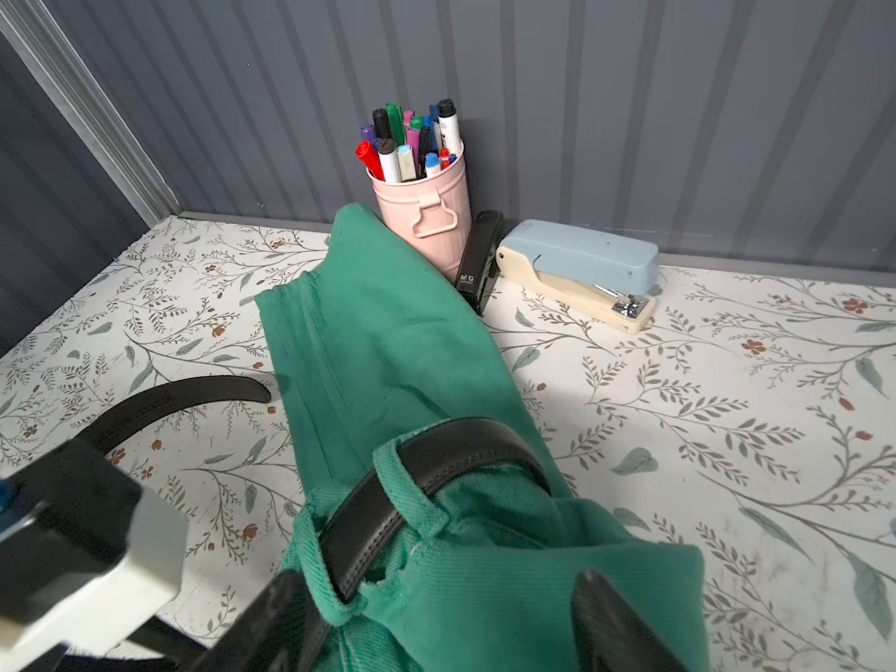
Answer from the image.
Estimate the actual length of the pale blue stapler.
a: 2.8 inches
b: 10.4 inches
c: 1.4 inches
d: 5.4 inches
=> d
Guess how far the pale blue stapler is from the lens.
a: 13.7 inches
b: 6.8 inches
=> a
